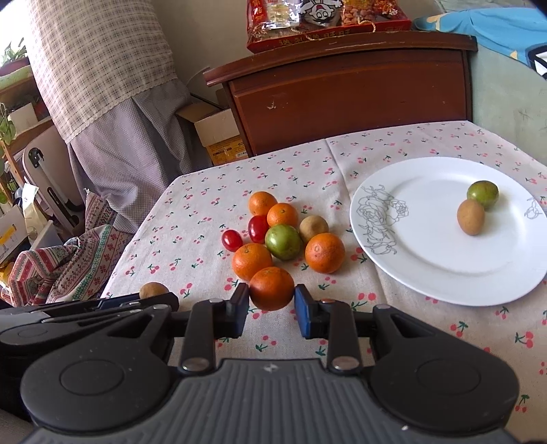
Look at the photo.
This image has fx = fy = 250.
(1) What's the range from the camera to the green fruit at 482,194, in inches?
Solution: 6.5
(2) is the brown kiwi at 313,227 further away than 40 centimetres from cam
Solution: No.
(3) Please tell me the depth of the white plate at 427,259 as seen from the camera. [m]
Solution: 0.165
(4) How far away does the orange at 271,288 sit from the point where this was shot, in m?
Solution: 0.136
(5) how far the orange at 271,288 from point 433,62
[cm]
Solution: 44.7
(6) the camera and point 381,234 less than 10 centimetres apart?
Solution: No.
